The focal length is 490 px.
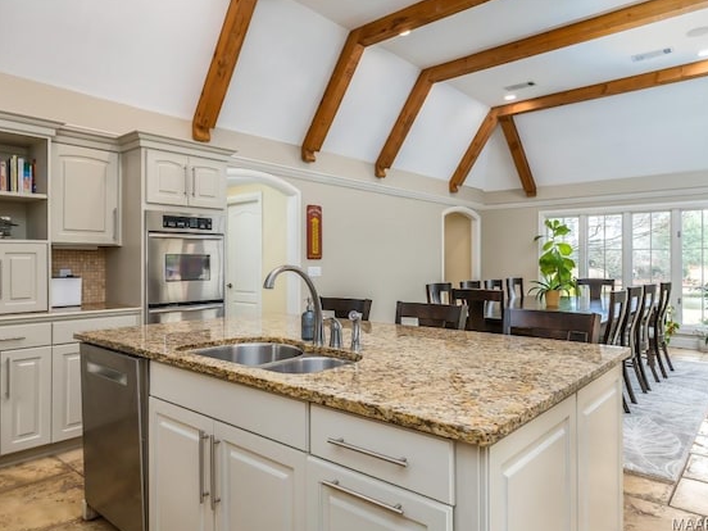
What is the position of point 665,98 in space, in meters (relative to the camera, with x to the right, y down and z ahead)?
(4.05, -2.18, 6.46)

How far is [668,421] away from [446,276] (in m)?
5.49

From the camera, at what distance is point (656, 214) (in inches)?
294

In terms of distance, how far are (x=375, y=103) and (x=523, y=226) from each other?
4112mm

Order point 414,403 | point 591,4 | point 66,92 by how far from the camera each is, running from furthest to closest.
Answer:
point 591,4 → point 66,92 → point 414,403

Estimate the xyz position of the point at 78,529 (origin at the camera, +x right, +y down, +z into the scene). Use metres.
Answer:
(-1.35, 1.30, 2.37)

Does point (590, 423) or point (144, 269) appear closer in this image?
point (590, 423)

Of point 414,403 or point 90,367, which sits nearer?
point 414,403

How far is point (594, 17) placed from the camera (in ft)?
15.3

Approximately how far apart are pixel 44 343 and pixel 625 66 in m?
6.49

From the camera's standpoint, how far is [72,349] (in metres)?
3.35

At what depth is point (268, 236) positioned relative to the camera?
19.8 feet

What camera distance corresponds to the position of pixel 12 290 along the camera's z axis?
3.16 m

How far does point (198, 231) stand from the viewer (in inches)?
159

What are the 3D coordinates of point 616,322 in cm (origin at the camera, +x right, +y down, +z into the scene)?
(222, 48, 418)

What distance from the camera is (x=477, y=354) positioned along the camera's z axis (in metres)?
1.89

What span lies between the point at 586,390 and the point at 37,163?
3.68 metres

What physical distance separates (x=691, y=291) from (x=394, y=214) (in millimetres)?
4479

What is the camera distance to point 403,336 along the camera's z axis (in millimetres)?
2312

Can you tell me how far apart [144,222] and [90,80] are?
1.19m

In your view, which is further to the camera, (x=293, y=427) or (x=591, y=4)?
(x=591, y=4)

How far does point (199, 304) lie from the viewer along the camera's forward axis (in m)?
4.07

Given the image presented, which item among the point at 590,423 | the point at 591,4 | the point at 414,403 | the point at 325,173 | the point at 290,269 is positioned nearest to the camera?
the point at 414,403
